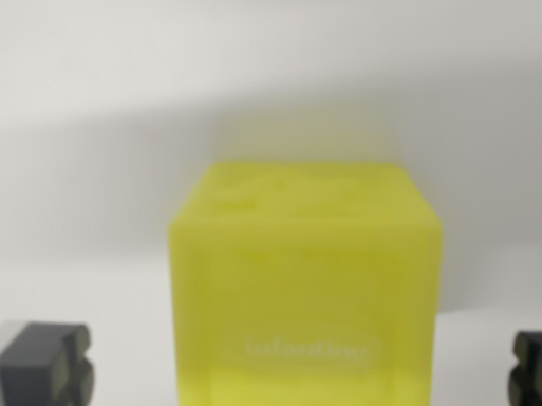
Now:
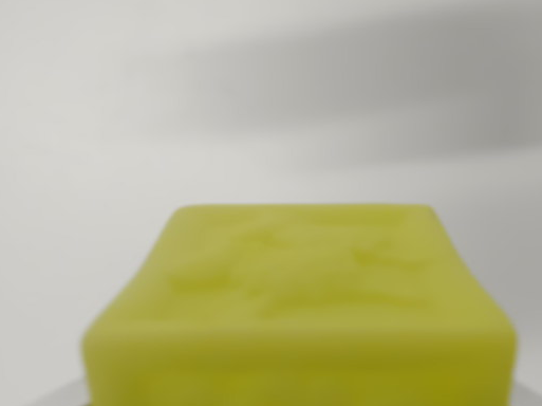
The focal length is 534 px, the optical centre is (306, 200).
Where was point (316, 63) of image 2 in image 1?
[320, 86]
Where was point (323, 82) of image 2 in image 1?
[334, 121]
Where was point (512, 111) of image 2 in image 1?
out of view
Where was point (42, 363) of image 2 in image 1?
out of view
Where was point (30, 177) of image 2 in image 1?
out of view
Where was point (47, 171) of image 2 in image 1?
out of view
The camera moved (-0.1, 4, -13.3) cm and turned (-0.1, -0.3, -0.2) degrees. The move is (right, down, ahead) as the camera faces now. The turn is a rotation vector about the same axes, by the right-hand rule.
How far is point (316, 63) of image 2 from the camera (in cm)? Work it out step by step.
In image 1: (320, 86)
Lens distortion: small
Corrected for the turn = (320, 86) rotated by (0.1, 0.3, 0.2) degrees = (323, 85)
Shift in y = 85 - 63 = 22 px
Pixels from centre = 85 - 200 = -115 px
Depth = (focal length · move down - pixels from centre · move ahead) / shift = (534 · 4 - (-115) · (-13.3)) / 22 = (2136 - 1529.5) / 22 = 606.5 / 22 = 27.6 cm
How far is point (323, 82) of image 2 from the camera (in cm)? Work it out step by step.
In image 1: (334, 121)
Lens distortion: small
Corrected for the turn = (334, 121) rotated by (0.1, 0.3, 0.2) degrees = (337, 120)
Shift in y = 120 - 82 = 38 px
Pixels from centre = 120 - 200 = -80 px
Depth = (focal length · move down - pixels from centre · move ahead) / shift = (534 · 4 - (-80) · (-13.3)) / 38 = (2136 - 1064) / 38 = 1072 / 38 = 28.2 cm
